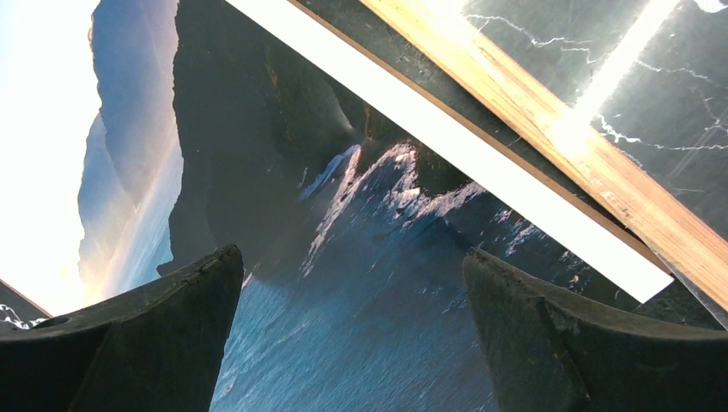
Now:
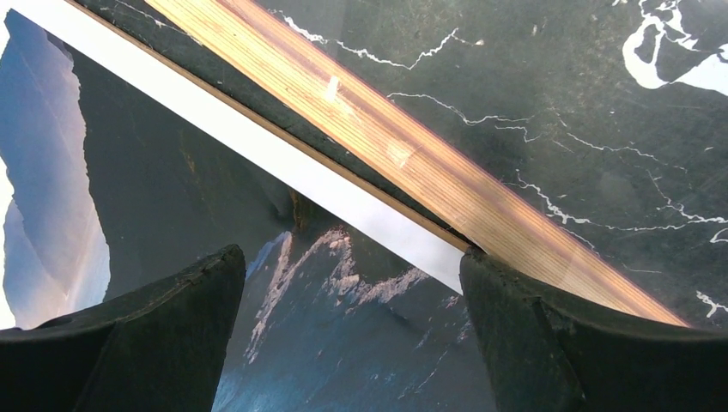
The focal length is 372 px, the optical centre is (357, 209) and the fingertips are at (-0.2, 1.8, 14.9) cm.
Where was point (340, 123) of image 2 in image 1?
[426, 32]
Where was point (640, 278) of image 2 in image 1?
[683, 196]
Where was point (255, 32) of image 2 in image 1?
out of view
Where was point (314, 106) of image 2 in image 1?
[402, 16]
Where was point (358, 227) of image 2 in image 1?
[424, 141]
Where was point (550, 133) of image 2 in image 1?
[612, 54]
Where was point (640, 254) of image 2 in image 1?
[685, 173]
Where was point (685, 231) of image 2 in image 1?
out of view
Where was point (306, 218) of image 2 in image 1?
[377, 132]
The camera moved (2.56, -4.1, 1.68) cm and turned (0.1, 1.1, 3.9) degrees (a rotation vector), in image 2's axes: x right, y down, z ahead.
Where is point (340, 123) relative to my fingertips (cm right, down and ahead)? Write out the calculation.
In image 1: (426, 32)
Lens distortion: small
Corrected for the turn = (426, 32) rotated by (-0.1, -1.1, -3.9) degrees = (406, 29)
Parallax in y = 29 - 123 = -94 px
Pixels from centre = 29 - 209 = -180 px
Depth = (focal length · move down - pixels from centre · move ahead) / parallax = (372 · (-4.1) - (-180) · 1.68) / (-94) = (-1525.2 - (-302.4)) / (-94) = -1222.8 / (-94) = 13.0 cm
Right of the camera = (x - centre x) · depth / focal length = (340 - 357) · 13.0 / 372 = -0.6 cm
Down from the camera = (y - centre y) · depth / focal length = (123 - 209) · 13.0 / 372 = -3.0 cm
From the fingertips = (right, down, depth) - fingertips = (-0.6, -3.0, 13.0) - (-0.2, 1.8, 14.9) = (-0.4, -4.8, -1.9) cm
If I closed now, would that point be between the fingertips? no
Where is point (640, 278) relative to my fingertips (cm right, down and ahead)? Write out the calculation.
In image 1: (683, 196)
Lens distortion: small
Corrected for the turn = (683, 196) rotated by (-0.1, -1.1, -3.9) degrees = (669, 175)
Parallax in y = 175 - 278 = -103 px
Pixels from centre = 175 - 209 = -34 px
Depth = (focal length · move down - pixels from centre · move ahead) / parallax = (372 · (-4.1) - (-34) · 1.68) / (-103) = (-1525.2 - (-57.12)) / (-103) = -1468.08 / (-103) = 14.3 cm
Right of the camera = (x - centre x) · depth / focal length = (640 - 357) · 14.3 / 372 = 10.9 cm
Down from the camera = (y - centre y) · depth / focal length = (278 - 209) · 14.3 / 372 = 2.7 cm
From the fingertips = (right, down, depth) - fingertips = (10.9, 2.7, 14.3) - (-0.2, 1.8, 14.9) = (11.1, 0.9, -0.6) cm
If I closed now, would that point be between the fingertips? no
